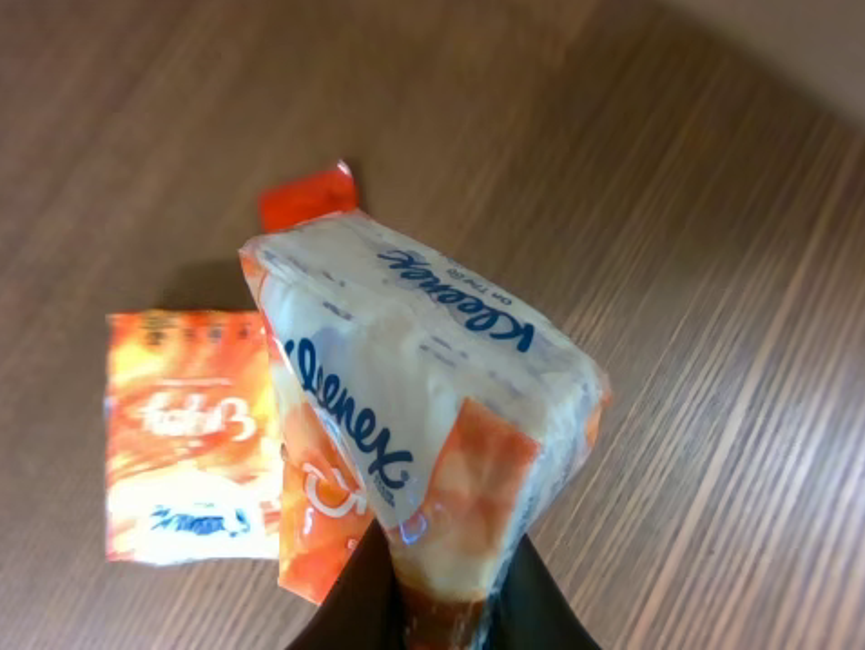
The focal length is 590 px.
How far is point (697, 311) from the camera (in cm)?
22.6
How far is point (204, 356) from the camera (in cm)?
19.4
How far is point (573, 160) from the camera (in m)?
0.225
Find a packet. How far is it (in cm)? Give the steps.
Pixel: (193, 434)
Edges: (192, 312), (195, 559)
Apparent size = √((195 - 192)² + (559 - 312)²) = 247 px
Physical size ≈ 8.1 cm
Depth = focal length · physical size / apparent size = 590 · 8.1 / 247 = 19.3 cm
